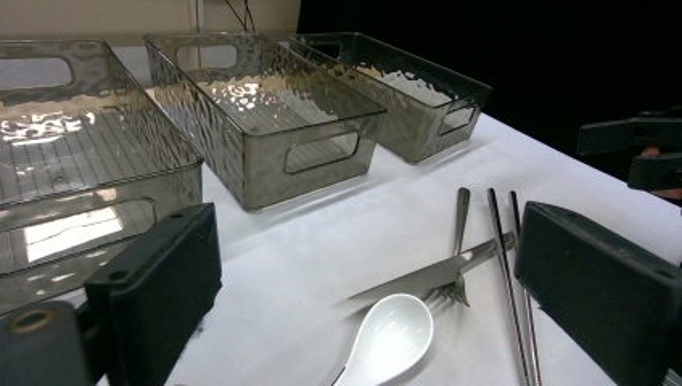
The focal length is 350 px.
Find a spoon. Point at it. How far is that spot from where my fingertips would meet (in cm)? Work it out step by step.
Where the fingertips would meet: pixel (370, 216), depth ≈ 11.4 cm
Spoon: pixel (394, 336), depth ≈ 23.6 cm
Forward = object depth - fingertip depth = 23.6 - 11.4 = 12.2 cm
Right of the fingertips ≈ 2.7 cm
Down from the fingertips ≈ 9.0 cm
Total distance = √(forward² + right² + down²) = √(12.2² + 2.7² + 9.0²) = 15.4 cm
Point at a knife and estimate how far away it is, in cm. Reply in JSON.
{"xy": [439, 274], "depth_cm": 28.6}
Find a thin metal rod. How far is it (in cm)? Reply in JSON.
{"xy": [491, 190], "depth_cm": 40.2}
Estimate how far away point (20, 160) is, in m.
0.305
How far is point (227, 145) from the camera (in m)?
0.293
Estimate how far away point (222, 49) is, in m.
0.467
